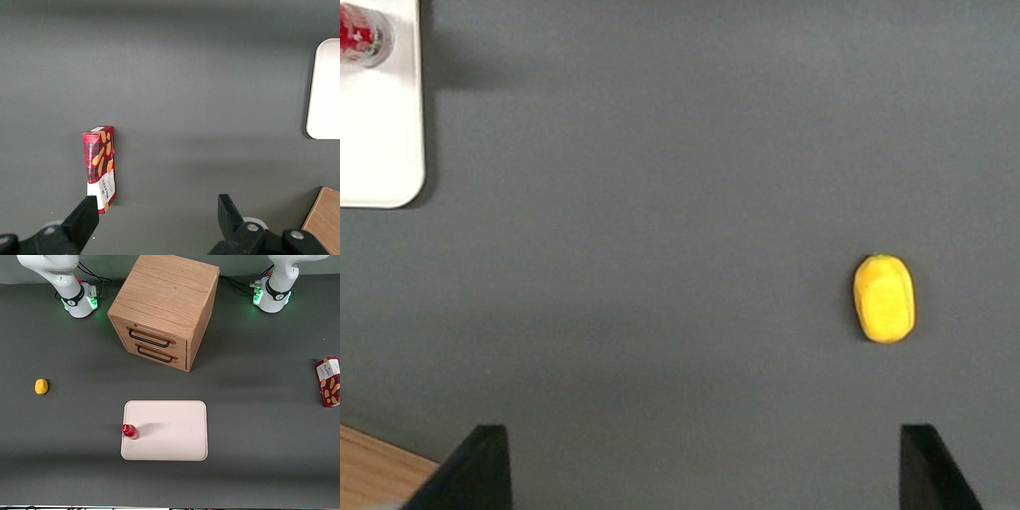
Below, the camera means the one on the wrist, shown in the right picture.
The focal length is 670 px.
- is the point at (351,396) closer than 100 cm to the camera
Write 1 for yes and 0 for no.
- 1
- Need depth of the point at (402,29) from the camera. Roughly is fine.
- approx. 61 cm
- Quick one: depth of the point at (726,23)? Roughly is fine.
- approx. 57 cm
